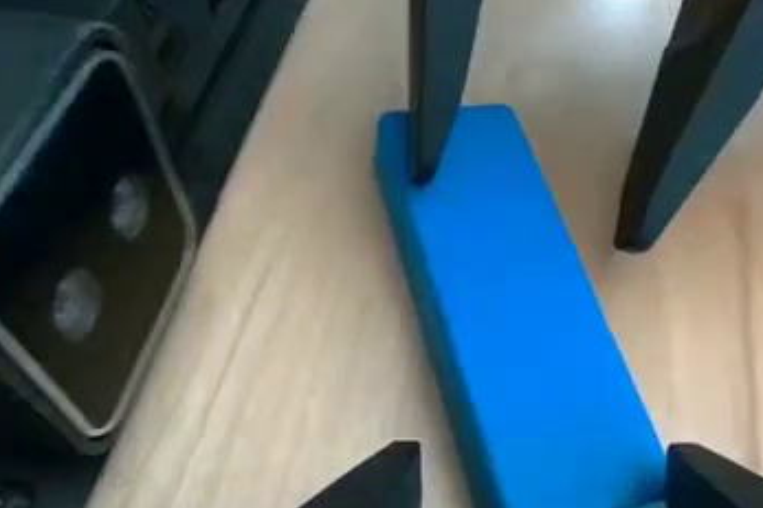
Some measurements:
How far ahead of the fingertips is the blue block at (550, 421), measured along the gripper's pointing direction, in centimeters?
0.9
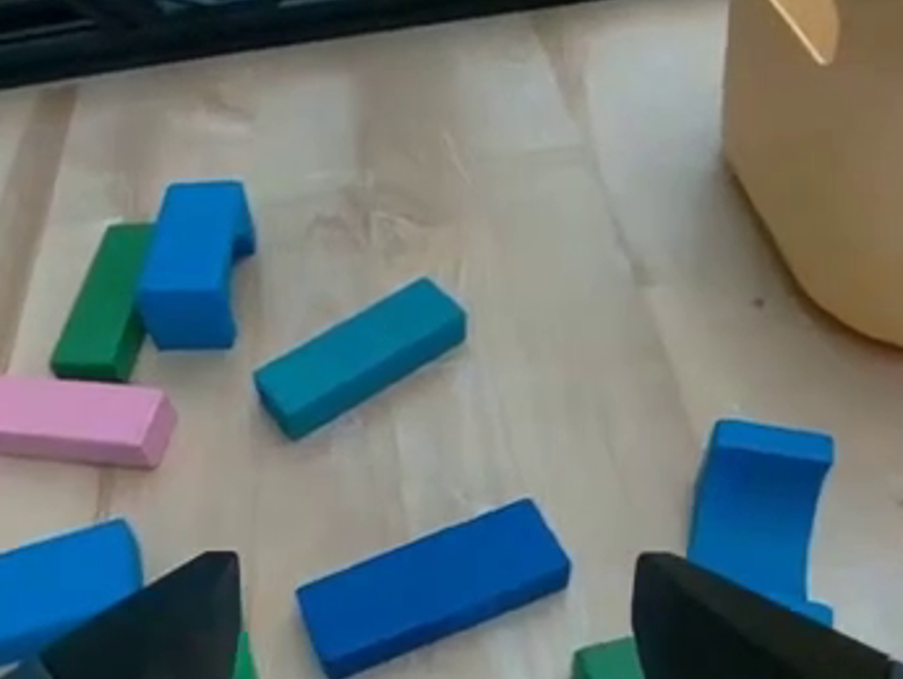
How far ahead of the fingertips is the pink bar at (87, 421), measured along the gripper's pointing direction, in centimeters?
16.3
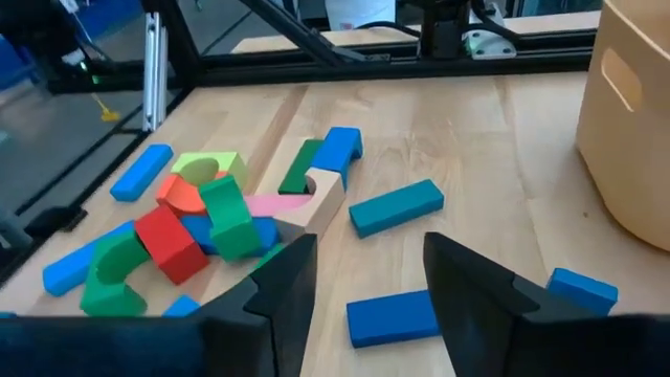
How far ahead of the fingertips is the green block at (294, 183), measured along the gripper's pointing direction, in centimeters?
18.4
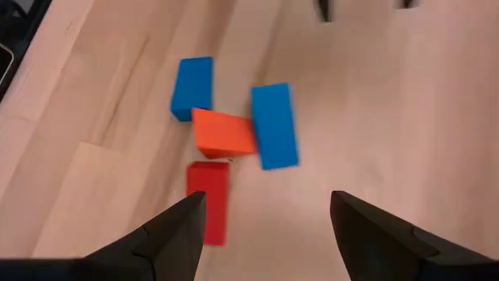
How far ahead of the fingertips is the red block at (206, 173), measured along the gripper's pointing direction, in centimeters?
8.4
